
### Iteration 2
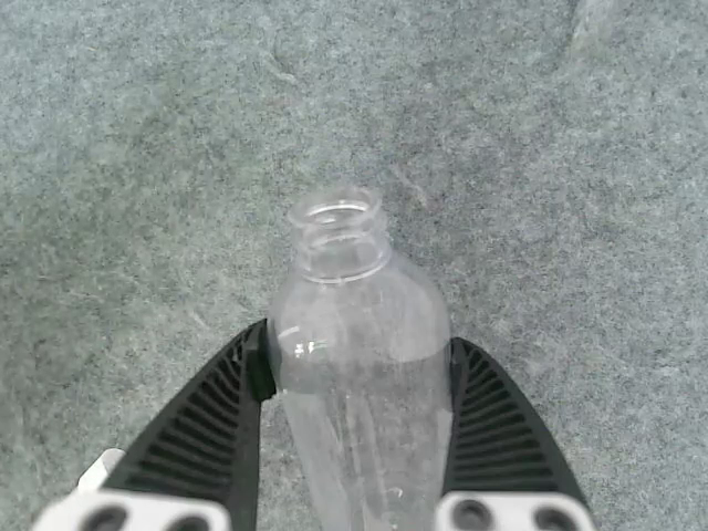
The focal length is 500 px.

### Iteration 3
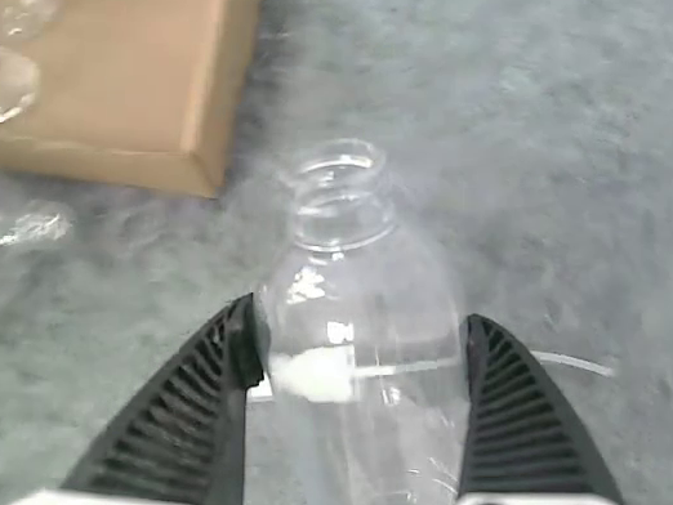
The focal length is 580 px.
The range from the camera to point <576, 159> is 262 millimetres.
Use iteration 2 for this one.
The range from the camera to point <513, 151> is 259 millimetres.
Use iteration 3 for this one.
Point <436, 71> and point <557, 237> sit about 97 millimetres from each other.
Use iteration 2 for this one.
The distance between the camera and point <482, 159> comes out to 259 millimetres.
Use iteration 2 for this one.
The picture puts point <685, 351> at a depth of 238 millimetres.
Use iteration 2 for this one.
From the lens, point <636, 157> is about 255 millimetres away.
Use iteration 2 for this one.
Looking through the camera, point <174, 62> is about 278 millimetres away.
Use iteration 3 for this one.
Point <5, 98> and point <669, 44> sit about 319 millimetres from each other.
